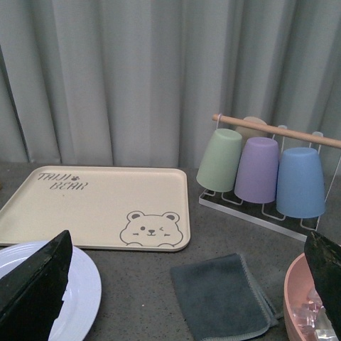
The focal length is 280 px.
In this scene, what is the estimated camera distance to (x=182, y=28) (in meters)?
0.598

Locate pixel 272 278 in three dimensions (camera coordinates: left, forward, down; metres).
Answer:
(-0.157, 0.437, 0.167)

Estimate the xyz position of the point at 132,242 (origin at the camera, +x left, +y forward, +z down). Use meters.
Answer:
(0.068, 0.498, 0.128)

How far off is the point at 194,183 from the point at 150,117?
188 millimetres

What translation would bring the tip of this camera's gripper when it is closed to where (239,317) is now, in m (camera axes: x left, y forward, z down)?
(-0.086, 0.270, 0.169)

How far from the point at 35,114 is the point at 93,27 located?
9.71 inches

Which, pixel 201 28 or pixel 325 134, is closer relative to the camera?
pixel 201 28

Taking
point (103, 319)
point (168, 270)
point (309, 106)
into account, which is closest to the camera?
point (103, 319)

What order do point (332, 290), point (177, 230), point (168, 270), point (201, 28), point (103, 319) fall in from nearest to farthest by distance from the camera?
point (332, 290) < point (103, 319) < point (168, 270) < point (177, 230) < point (201, 28)

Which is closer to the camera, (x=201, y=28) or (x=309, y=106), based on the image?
(x=201, y=28)

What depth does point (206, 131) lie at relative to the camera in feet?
2.292

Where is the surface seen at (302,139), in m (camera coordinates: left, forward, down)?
(-0.229, 0.499, -0.054)

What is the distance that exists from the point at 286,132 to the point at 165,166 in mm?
326

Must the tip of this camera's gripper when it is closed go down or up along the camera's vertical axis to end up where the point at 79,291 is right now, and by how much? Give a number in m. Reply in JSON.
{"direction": "down", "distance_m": 0.143}

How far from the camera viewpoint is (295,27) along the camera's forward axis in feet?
2.028

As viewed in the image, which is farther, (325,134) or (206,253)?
(325,134)

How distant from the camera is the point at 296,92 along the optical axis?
2.190 ft

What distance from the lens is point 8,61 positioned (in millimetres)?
596

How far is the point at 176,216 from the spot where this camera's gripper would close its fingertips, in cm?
46.9

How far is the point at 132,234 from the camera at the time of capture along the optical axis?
51.7 centimetres

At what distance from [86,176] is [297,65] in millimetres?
553

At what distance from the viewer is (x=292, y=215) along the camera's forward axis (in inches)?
18.99

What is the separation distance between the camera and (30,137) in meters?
0.699

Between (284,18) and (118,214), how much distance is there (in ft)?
1.705

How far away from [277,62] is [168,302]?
537mm

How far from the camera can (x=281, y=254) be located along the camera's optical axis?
1.592 feet

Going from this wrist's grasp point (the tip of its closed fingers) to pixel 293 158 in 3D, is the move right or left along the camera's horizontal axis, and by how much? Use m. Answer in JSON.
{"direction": "right", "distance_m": 0.194}
